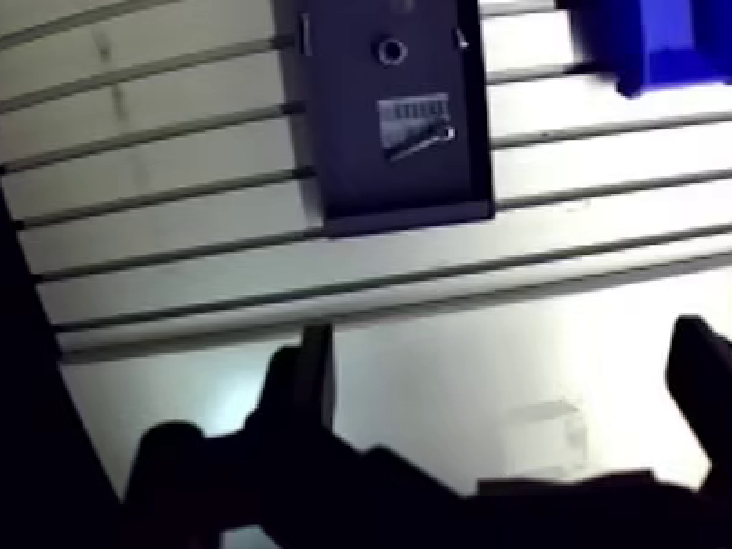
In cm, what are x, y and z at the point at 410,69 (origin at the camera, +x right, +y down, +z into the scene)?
(3.1, -14.5, 48.0)

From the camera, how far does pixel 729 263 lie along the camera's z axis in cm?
54.8

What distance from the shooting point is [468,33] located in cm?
46.0

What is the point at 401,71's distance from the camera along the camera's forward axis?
480 mm

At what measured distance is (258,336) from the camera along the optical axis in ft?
1.87

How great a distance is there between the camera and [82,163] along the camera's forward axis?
511mm

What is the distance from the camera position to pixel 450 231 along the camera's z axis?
54.0 cm

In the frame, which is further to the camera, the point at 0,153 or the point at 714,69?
the point at 0,153

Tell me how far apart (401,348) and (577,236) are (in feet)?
0.56

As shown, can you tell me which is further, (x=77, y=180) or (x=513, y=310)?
(x=513, y=310)

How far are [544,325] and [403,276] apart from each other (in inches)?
4.95

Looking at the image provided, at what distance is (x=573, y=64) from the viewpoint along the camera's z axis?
489 millimetres

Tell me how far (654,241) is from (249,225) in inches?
13.13

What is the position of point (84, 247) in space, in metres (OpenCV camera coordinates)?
(-0.232, -0.021, 0.541)

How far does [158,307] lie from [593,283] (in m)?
0.36

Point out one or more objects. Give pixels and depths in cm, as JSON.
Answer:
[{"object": "pale label", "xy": [406, 111], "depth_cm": 49.3}, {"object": "dark tray", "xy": [343, 171], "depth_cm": 51.1}]

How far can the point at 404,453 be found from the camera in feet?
2.04

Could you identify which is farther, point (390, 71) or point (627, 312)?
point (627, 312)
